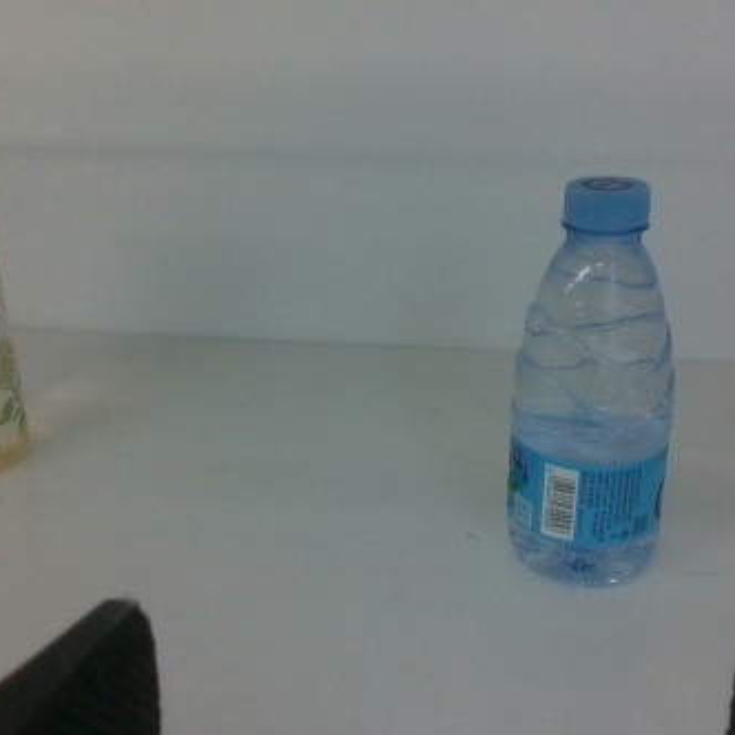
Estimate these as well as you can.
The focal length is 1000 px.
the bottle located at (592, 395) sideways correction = 6.8cm right
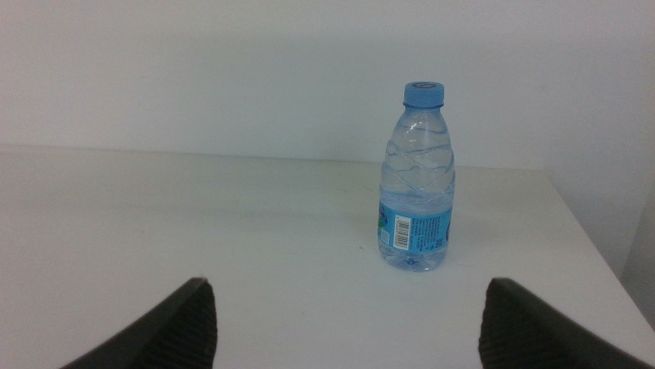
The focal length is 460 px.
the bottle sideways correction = 6.8cm right
